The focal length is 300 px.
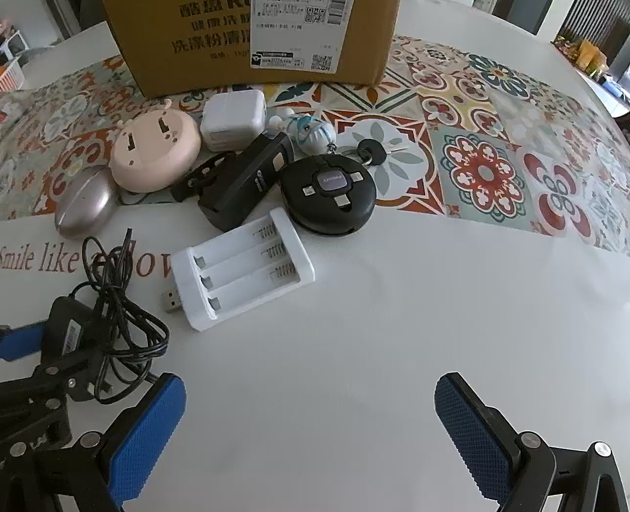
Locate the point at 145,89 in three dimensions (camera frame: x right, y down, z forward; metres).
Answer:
(-0.163, -0.169, 0.229)

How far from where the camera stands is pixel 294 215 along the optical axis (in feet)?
0.562

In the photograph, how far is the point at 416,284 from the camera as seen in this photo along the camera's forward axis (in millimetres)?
175

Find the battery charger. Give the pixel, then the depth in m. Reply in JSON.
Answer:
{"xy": [244, 270], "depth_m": 0.171}

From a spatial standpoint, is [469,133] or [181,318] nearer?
[181,318]

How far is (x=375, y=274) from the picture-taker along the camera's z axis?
0.177 metres

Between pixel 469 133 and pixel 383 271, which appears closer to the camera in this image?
pixel 383 271

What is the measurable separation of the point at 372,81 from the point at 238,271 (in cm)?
20.7

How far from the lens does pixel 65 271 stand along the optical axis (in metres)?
0.174

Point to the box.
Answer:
[256, 20]

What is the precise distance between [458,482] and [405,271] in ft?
0.450

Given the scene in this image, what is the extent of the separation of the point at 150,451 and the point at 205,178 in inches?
6.19

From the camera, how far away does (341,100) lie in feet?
0.787

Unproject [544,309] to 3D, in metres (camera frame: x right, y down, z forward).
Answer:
(0.168, 0.033, 0.171)

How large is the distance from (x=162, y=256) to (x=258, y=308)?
7.5 cm

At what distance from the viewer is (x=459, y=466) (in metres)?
0.132

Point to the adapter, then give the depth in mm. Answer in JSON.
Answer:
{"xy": [65, 323], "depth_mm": 128}

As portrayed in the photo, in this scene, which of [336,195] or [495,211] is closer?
[336,195]

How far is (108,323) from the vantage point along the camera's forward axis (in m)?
0.140

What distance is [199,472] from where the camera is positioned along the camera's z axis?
0.129 m
